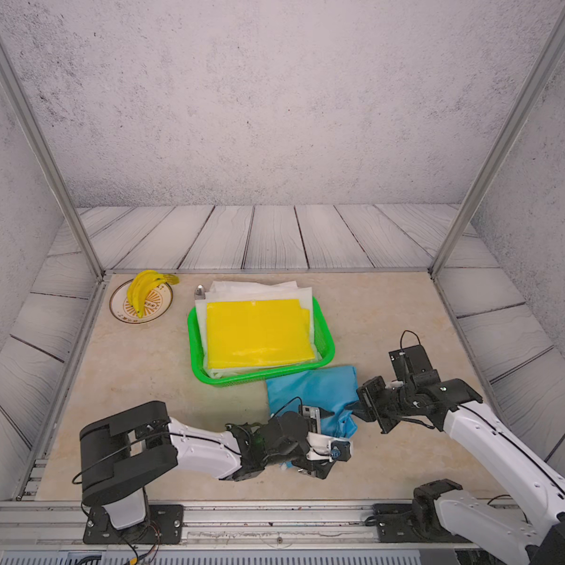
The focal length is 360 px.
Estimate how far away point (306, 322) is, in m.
0.992
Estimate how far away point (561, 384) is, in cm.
77.7
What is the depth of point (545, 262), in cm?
81.2
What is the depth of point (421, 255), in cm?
123.7
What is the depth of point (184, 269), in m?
1.270
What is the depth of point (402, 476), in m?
0.814
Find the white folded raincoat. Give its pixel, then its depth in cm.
(217, 291), 101.2 cm
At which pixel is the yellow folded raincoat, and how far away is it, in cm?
(250, 330), 96.2 cm
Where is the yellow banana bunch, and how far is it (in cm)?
(143, 281), 112.4 cm
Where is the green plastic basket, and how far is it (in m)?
(325, 340), 0.937 m
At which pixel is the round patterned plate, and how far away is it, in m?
(158, 301), 1.146 m
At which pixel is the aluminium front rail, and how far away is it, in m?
(347, 531), 0.742 m
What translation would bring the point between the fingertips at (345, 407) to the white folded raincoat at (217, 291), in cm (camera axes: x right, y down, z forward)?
-30.5, -26.5, 20.7
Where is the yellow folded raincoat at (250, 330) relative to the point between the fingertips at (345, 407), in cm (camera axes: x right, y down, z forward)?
-21.3, -16.0, 15.7
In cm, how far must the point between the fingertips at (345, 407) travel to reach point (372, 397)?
10.4
